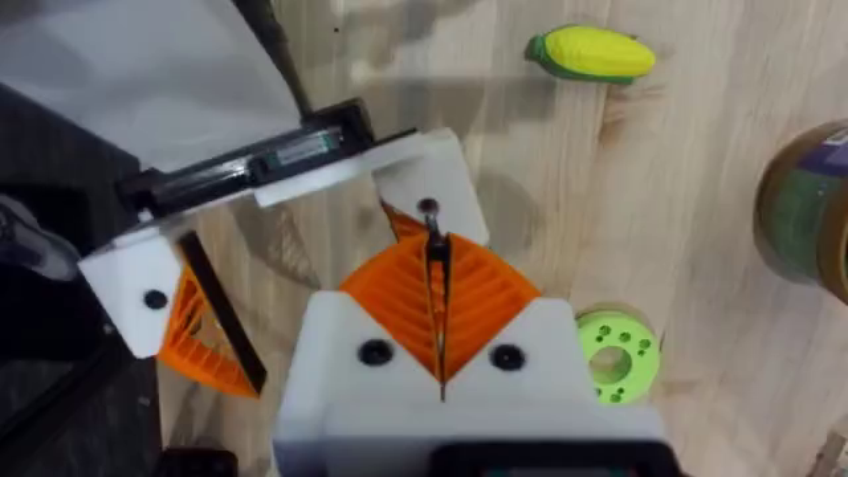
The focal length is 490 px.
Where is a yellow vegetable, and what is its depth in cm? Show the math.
Position in the image: (590, 53)
Edges: (527, 47), (655, 59)
Apparent size = sqrt((655 - 527)^2 + (59 - 47)^2) = 129 px
Actual size ≈ 8.9 cm
Distance from the camera = focal length * actual size / apparent size = 490 * 8.9 / 129 = 33.8 cm
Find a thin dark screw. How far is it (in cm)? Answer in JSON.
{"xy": [428, 208], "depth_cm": 21.5}
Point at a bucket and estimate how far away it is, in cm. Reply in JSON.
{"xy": [808, 199], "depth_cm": 34.1}
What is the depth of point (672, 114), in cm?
38.0
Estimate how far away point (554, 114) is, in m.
0.38
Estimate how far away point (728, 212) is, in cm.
40.4
